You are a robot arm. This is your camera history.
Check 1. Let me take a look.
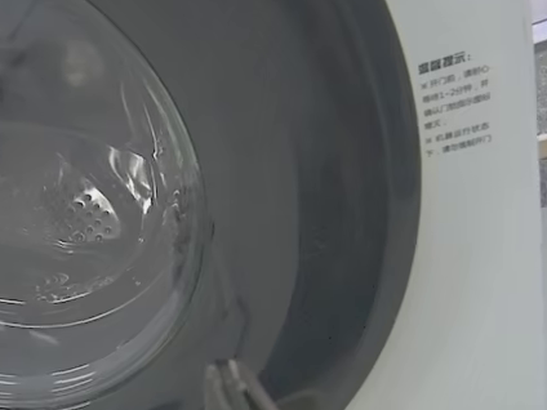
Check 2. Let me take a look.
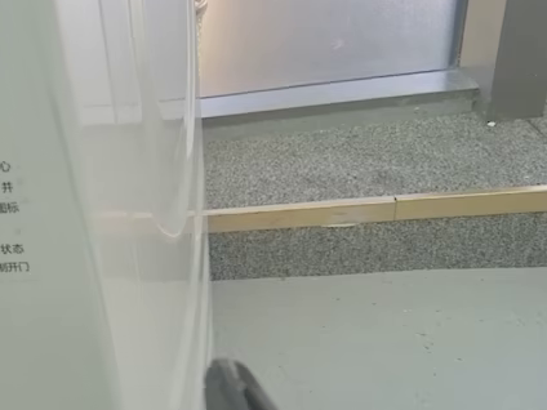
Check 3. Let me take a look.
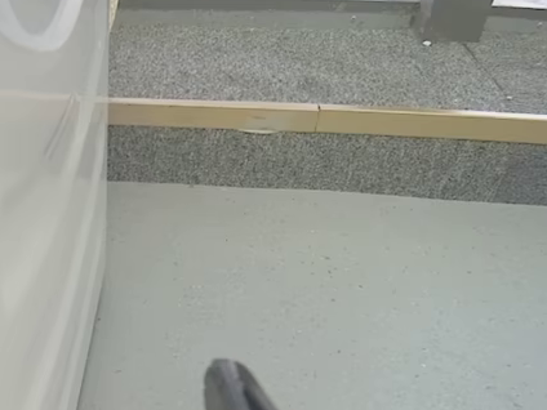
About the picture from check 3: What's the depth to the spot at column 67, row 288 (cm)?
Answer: 41.9
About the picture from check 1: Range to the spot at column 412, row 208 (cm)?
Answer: 30.8
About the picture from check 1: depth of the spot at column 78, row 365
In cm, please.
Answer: 42.3
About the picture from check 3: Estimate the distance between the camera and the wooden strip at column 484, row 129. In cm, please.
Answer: 87.9
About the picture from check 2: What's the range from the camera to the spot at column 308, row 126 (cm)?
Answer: 113.2
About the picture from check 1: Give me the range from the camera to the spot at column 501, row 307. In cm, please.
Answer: 39.1
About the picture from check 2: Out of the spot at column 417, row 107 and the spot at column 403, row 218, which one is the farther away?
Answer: spot at column 417, row 107
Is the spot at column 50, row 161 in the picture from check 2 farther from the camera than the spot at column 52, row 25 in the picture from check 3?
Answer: nope
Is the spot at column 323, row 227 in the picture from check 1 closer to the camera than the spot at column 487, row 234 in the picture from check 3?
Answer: yep
